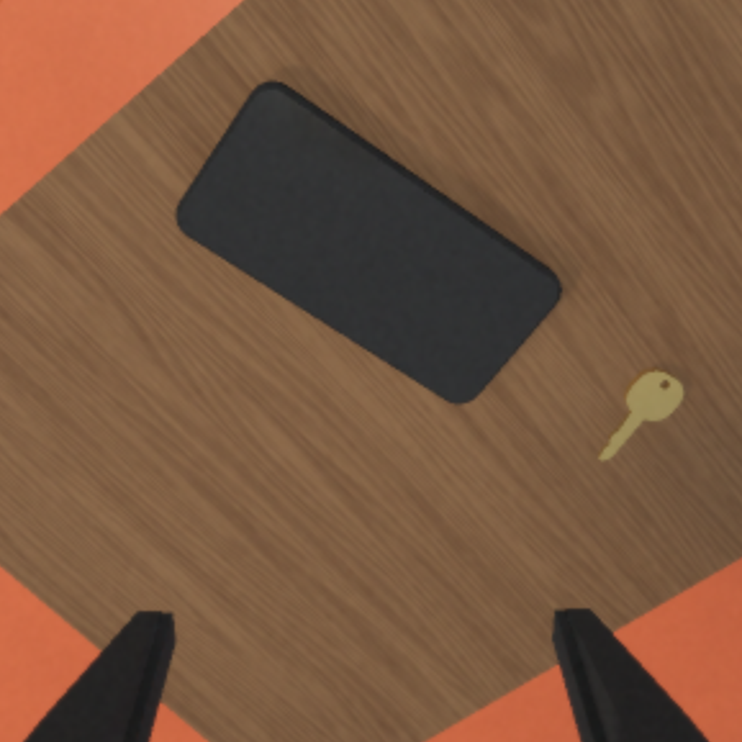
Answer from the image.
Input: In the camera's picture, would you move the gripper up or down to point at pixel (437, 34)?
Output: up
Input: Report the distance pixel (437, 34) lies ahead of the fingertips along the gripper's heading. I need it in millimeters. Leave out the unit.
Output: 196
Input: How far must the fingertips go to be at the key? I need it in millimeters. Leave out the unit.
Output: 238
Input: Sideways, where's pixel (435, 255) compared to the fingertips? I need it in millimeters.
Output: 28 right
Input: Tell me how the hand must move, in its own frame, to be at the phone. I need it in millimeters.
Output: 2 right; 2 up; 189 forward
Input: can u tell if pixel (437, 34) is left or right of gripper
Output: right
